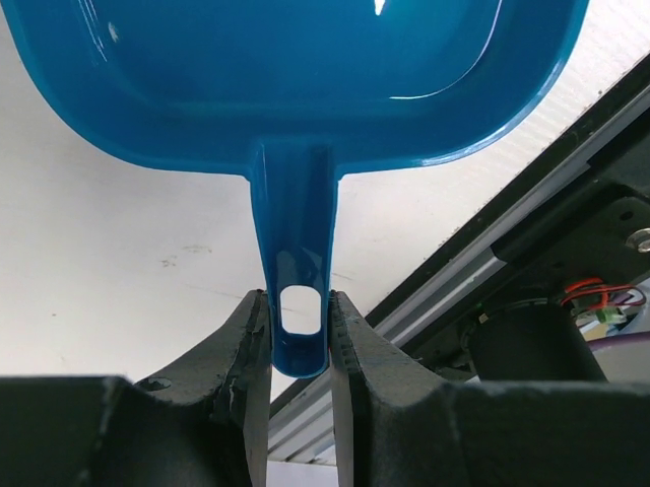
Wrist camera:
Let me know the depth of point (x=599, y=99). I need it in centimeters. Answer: 17.9 cm, roughly.
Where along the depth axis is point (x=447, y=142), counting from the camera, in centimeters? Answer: 10.3 cm.
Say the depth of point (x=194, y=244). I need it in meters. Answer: Roughly 0.214 m.
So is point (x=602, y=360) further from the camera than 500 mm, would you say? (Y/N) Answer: N.
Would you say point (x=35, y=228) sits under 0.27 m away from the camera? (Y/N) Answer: Y.
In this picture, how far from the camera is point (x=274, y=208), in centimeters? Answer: 11.4 cm from the camera.
